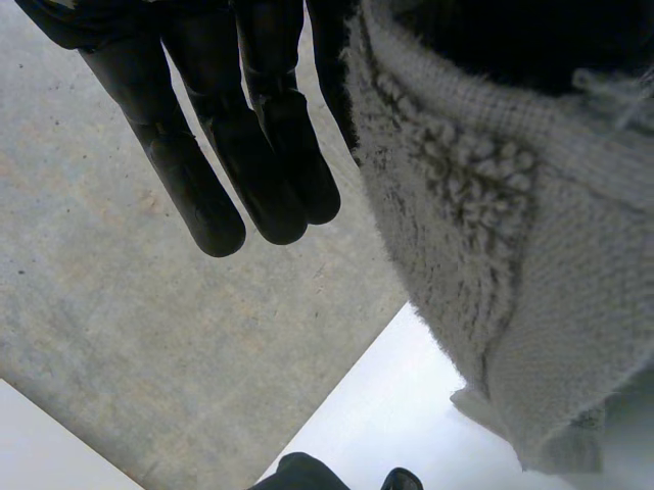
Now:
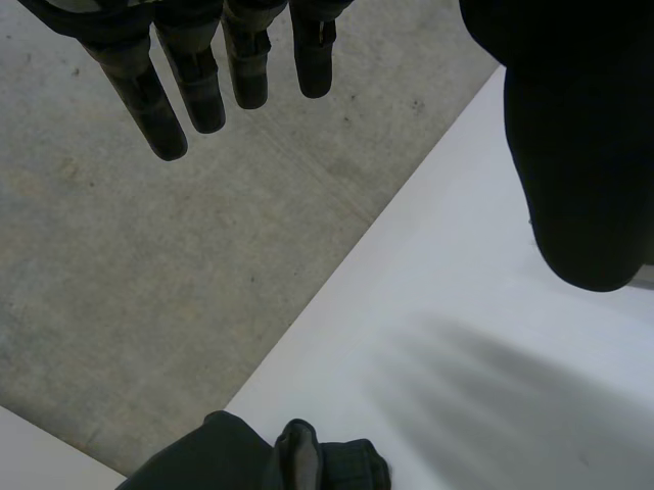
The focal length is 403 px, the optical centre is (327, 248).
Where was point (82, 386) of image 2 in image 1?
[144, 416]
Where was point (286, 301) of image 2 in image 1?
[350, 338]
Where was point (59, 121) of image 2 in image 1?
[143, 157]
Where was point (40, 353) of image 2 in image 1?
[108, 380]
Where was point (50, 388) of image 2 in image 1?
[115, 416]
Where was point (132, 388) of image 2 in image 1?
[192, 421]
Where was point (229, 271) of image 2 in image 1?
[293, 304]
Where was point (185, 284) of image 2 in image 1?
[250, 316]
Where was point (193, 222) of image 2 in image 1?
[261, 254]
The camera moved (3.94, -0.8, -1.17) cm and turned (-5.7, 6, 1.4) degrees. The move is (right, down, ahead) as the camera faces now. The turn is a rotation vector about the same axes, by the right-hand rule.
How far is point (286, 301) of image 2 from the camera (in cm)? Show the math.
Same point in image 1: (350, 338)
Lens distortion: small
Without the rotation = (350, 338) rotated by (5.7, -6, -1.4) degrees = (309, 297)
Parallax in x = 309 - 286 = 23 px
Pixels from centre = 309 - 327 = -18 px
Depth = (focal length * move right - pixels from centre * move ahead) / parallax = (403 * 3.94 - (-18) * (-1.17)) / 23 = (1587.82 - 21.06) / 23 = 1566.76 / 23 = 68.1 cm
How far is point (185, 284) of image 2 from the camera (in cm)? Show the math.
Same point in image 1: (250, 316)
Lens distortion: small
Without the rotation = (250, 316) rotated by (5.7, -6, -1.4) degrees = (208, 279)
Parallax in x = 208 - 185 = 23 px
Pixels from centre = 208 - 327 = -119 px
Depth = (focal length * move right - pixels from centre * move ahead) / parallax = (403 * 3.94 - (-119) * (-1.17)) / 23 = (1587.82 - 139.23) / 23 = 1448.59 / 23 = 63.0 cm
